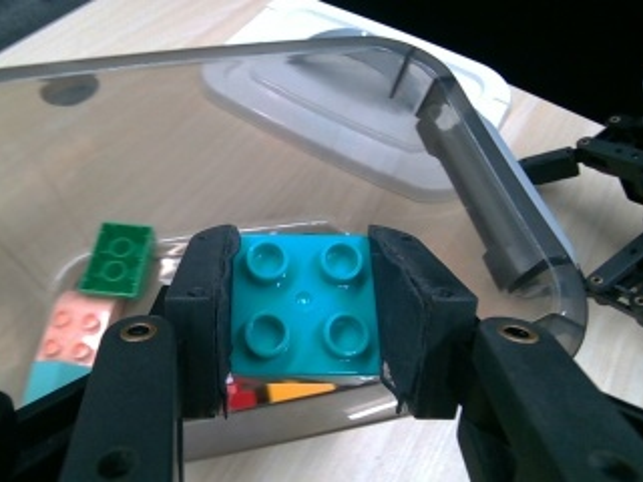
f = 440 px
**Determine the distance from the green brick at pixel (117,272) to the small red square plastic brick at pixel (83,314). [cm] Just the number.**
3.0

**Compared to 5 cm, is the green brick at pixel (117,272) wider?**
no

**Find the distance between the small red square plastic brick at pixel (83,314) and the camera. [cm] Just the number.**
23.9

